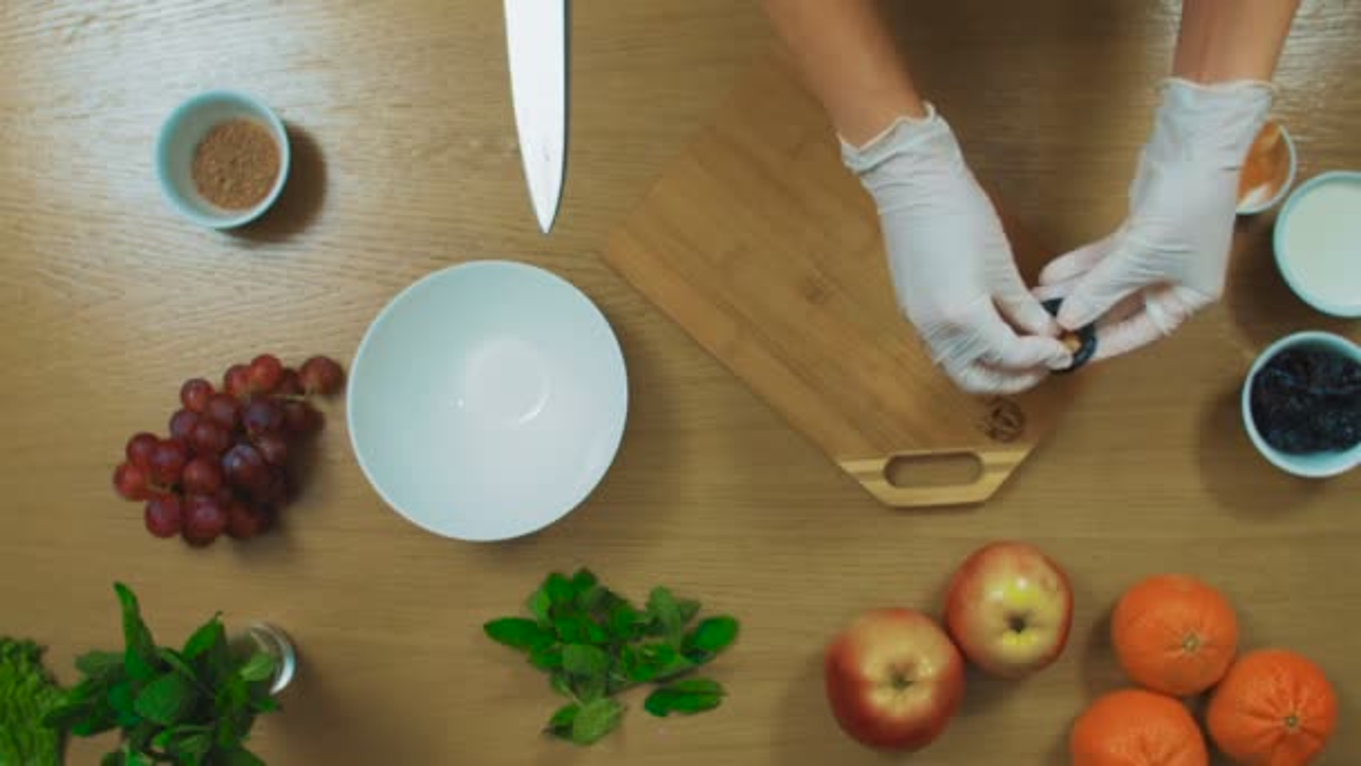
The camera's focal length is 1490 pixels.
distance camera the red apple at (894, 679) About 86.8 cm from the camera.
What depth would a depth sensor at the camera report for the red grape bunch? That's 89.6 cm.
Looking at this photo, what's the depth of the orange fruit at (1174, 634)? About 85.1 cm from the camera.
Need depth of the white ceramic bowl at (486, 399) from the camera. 93.3 cm from the camera.
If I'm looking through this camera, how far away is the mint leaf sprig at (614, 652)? The depth is 90.0 cm.
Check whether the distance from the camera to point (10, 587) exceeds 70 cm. Yep.
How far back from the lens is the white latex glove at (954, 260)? Depth: 84.4 cm.
